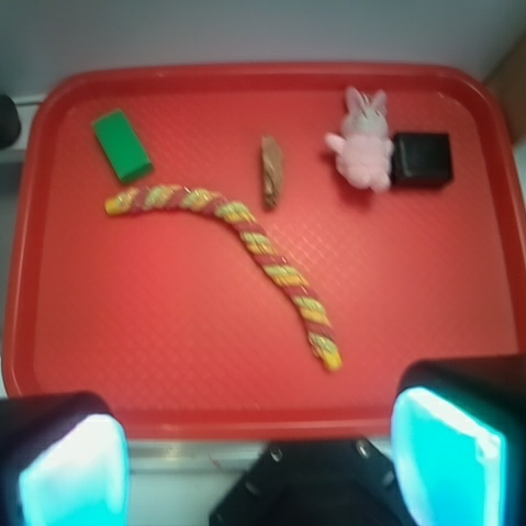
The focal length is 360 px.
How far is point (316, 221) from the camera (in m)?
0.292
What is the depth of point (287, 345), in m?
0.271
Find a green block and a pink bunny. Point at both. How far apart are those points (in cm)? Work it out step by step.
Green block: pixel (129, 158), depth ≈ 28.8 cm
Pink bunny: pixel (365, 148), depth ≈ 27.4 cm
Difference across the image ≈ 18.6 cm
Depth difference = 28.8 - 27.4 = 1.4 cm
Straight-line distance = √(difference across the image² + depth difference²) = √(18.6² + 1.4²) = 18.7 cm
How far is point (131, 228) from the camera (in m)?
0.289
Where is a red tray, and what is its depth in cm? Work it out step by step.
Position in the image: (150, 312)
Edge pixels: (275, 65), (275, 436)
Size in pixels = 436 - 65 = 371 px
Actual size ≈ 29.9 cm
Distance = focal length × actual size / size in pixels = 360 × 29.9 / 371 = 29.0 cm
